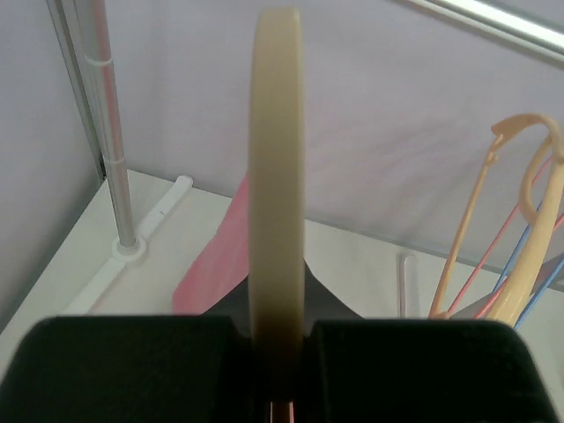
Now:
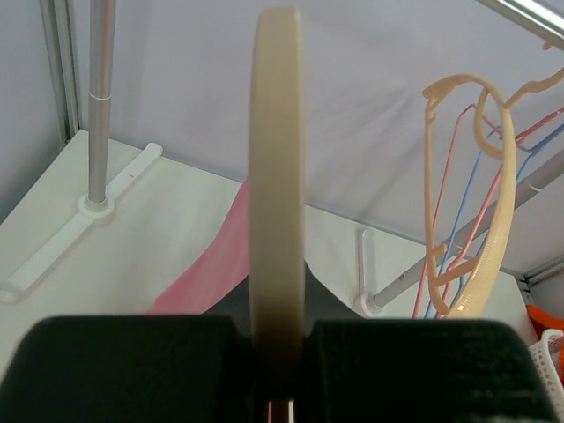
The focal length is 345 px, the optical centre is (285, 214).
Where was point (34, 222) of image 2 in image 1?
[72, 267]
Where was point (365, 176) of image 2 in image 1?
[405, 200]
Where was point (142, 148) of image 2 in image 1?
[173, 181]
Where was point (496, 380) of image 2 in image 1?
on the gripper
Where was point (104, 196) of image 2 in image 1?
[134, 239]
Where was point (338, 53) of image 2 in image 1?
[367, 78]
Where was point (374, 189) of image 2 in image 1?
[416, 212]
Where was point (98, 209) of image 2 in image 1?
[129, 252]
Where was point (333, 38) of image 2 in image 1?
[360, 63]
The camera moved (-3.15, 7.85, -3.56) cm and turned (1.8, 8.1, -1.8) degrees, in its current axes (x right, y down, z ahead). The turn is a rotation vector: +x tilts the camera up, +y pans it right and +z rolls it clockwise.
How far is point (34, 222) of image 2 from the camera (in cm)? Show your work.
Match in image 1: (72, 267)
Lens distortion: small
Without the rotation = (72, 267) rotated by (-1.8, -8.1, 1.8) degrees = (-6, 276)
Disparity in y = 276 - 222 = 54 px
Pixels from centre = 276 - 214 = 62 px
Depth = (focal length × move down - pixels from centre × move ahead) / disparity = (345 × 7.85 - 62 × (-3.56)) / 54 = (2708.25 - (-220.72)) / 54 = 2928.97 / 54 = 54.2 cm
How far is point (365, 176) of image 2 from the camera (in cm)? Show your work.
Match in image 1: (405, 200)
Lens distortion: small
Without the rotation = (405, 200) rotated by (-1.8, -8.1, 1.8) degrees = (353, 214)
Disparity in y = 214 - 176 = 38 px
Pixels from centre = 214 - 214 = 0 px
Depth = (focal length × move down - pixels from centre × move ahead) / disparity = (345 × 7.85 - 0 × (-3.56)) / 38 = (2708.25 - 0) / 38 = 2708.25 / 38 = 71.3 cm
